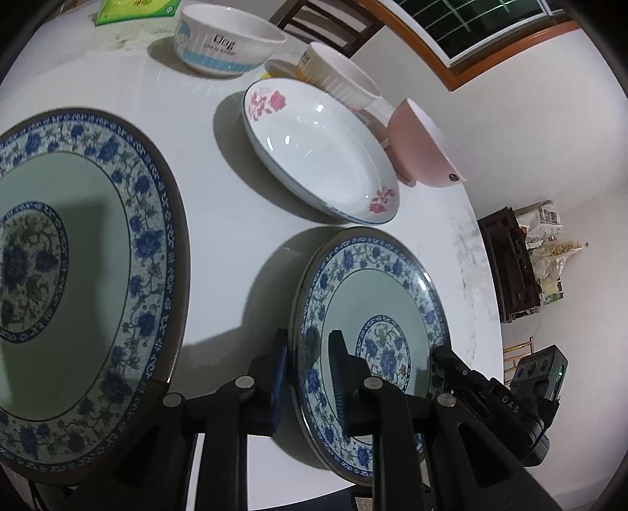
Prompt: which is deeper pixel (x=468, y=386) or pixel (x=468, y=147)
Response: I think pixel (x=468, y=147).

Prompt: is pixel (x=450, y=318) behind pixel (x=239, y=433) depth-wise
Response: Yes.

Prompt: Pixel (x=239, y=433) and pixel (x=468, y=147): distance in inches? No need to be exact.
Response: roughly 68 in

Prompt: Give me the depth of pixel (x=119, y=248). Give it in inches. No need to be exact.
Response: Its depth is about 3 in.

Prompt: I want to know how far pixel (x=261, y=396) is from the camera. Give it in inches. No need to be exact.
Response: 3 in.

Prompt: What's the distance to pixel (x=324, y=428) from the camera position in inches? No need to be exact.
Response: Estimated at 4 in.

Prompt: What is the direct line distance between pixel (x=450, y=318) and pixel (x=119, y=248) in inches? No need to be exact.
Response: I'd say 14 in.

